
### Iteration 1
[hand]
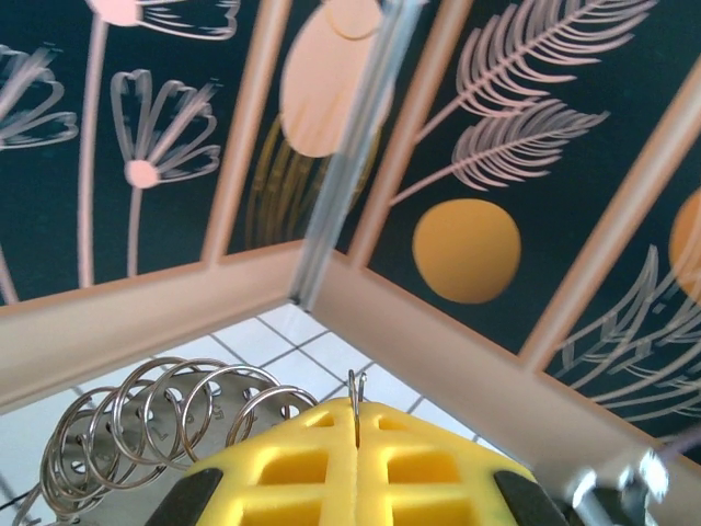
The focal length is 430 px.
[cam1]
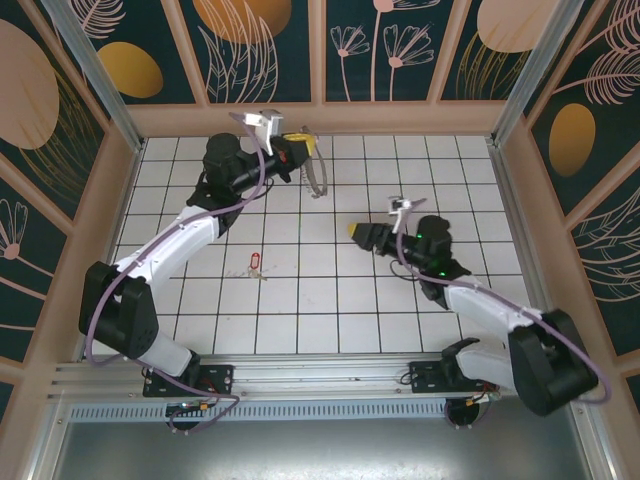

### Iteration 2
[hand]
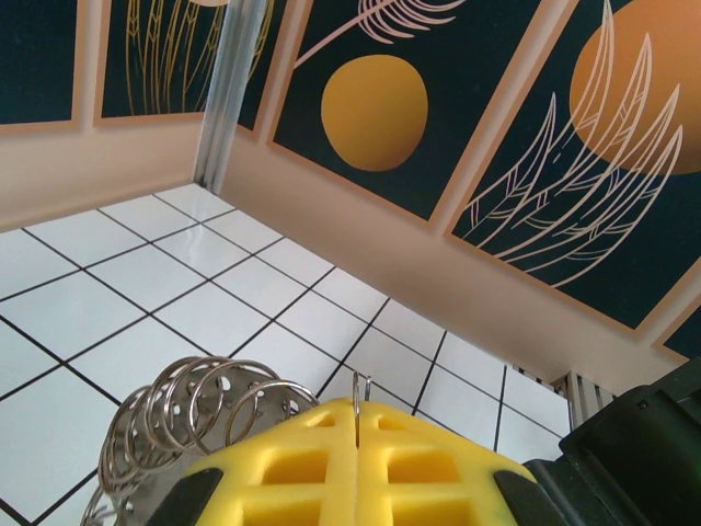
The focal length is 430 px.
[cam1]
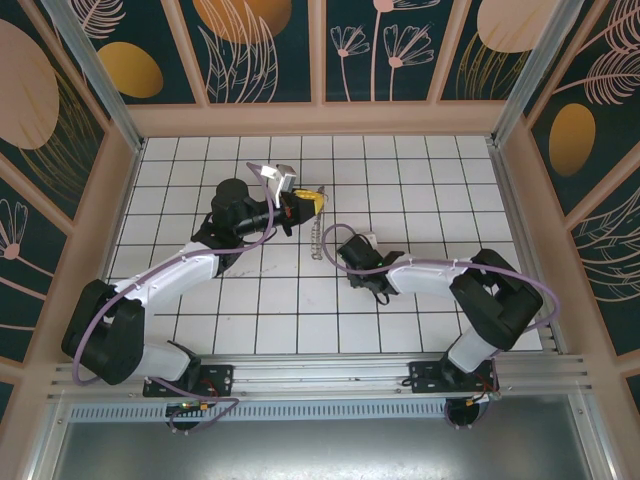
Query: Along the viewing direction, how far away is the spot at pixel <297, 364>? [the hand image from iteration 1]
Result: 67.3cm
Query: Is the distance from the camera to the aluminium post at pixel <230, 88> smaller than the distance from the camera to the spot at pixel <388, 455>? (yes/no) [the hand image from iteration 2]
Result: no

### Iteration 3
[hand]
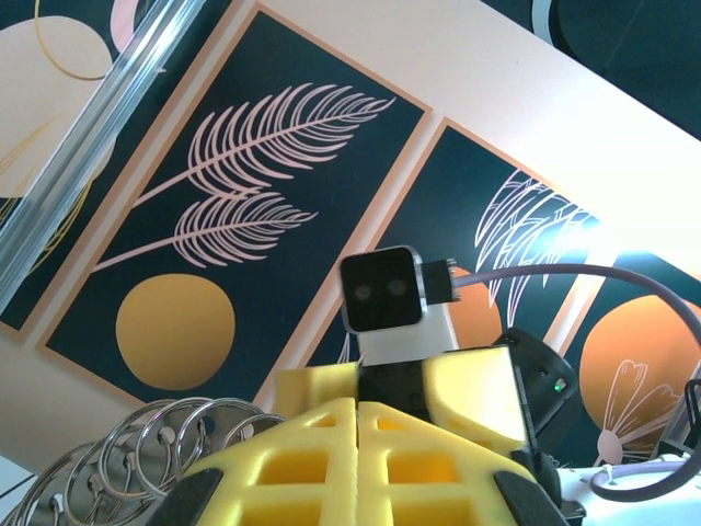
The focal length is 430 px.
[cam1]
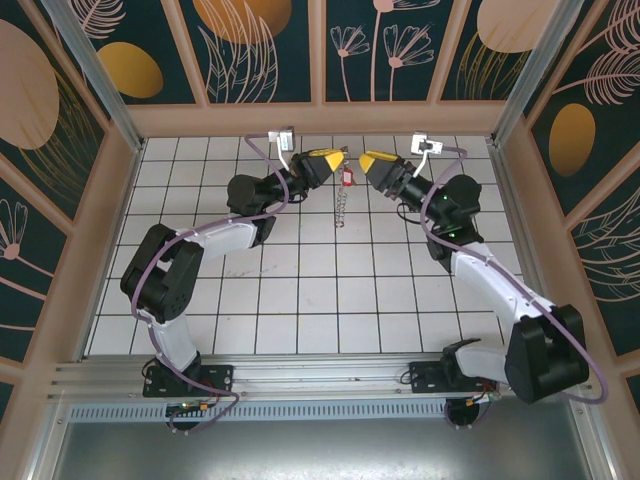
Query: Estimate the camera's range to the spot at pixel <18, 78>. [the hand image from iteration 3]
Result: 50.0cm
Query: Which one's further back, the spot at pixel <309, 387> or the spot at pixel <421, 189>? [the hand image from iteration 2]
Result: the spot at pixel <421, 189>
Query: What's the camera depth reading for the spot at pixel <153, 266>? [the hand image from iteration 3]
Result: 65.6cm
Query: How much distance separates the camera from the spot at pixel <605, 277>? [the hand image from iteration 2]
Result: 63.8cm
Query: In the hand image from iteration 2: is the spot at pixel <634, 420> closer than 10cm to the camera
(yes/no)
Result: no
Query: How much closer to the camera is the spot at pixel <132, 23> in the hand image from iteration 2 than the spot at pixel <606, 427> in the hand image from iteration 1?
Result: 11.4cm
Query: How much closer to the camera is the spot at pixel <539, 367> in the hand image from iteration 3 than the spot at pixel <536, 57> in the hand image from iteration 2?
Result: 31.3cm
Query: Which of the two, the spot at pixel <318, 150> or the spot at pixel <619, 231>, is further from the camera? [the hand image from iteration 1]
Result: the spot at pixel <318, 150>
